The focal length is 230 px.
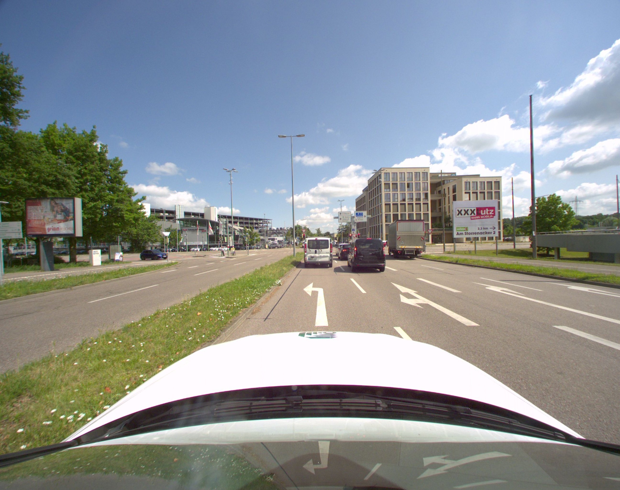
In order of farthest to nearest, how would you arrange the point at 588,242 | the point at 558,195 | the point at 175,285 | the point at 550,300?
the point at 558,195
the point at 588,242
the point at 175,285
the point at 550,300

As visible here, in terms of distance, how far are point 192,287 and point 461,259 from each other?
59.9ft

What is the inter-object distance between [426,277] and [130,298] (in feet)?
37.1

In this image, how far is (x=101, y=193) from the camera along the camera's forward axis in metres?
24.7

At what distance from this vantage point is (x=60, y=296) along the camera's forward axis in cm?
863

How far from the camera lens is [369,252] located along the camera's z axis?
1231cm

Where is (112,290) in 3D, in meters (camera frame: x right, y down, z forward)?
(-8.20, 1.87, 9.44)

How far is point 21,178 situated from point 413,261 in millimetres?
30817

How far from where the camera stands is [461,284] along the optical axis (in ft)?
28.1

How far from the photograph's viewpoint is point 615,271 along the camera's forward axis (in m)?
9.96

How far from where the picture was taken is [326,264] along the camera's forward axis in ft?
50.2

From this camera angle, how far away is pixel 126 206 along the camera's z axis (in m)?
28.0

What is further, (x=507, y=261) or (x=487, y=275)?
(x=507, y=261)

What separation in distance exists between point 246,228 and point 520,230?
5912 centimetres

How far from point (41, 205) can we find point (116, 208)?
9328 mm

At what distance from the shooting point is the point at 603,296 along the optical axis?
6.51m

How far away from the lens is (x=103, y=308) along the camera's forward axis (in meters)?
6.12

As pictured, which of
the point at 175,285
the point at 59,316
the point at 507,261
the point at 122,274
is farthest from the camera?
the point at 507,261

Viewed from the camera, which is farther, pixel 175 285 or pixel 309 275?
pixel 309 275

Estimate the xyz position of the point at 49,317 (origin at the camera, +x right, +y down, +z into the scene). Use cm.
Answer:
(-626, 173, 548)

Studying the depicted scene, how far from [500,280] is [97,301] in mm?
14374

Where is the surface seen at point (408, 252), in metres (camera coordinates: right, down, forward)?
(9.46, 0.87, 23.29)

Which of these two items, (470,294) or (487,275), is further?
(487,275)
